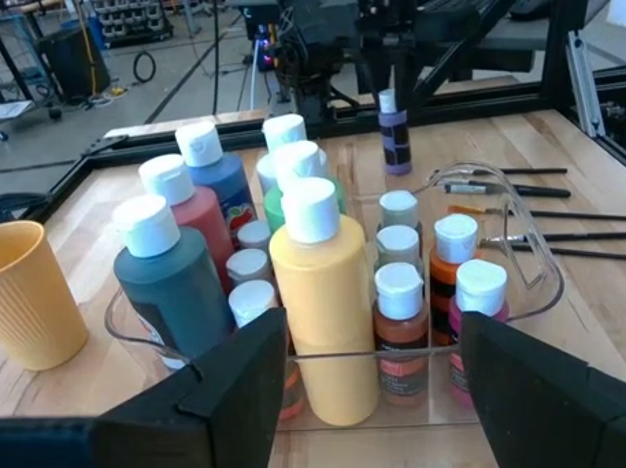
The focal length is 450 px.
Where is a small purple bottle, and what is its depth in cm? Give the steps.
Position in the image: (392, 118)
Edges: (389, 89), (399, 174)
Span in pixels = √((399 − 389)² + (174 − 89)²) = 86 px
True span ≈ 10.5 cm
Depth = focal length × true span ÷ span in pixels = 450 × 10.5 ÷ 86 = 54.9 cm
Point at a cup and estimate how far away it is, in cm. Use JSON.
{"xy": [8, 294], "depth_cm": 31.2}
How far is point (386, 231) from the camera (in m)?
0.288
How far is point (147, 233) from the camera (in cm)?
21.9
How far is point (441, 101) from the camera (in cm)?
70.1
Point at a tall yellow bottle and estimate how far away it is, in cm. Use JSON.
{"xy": [317, 245], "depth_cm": 21.5}
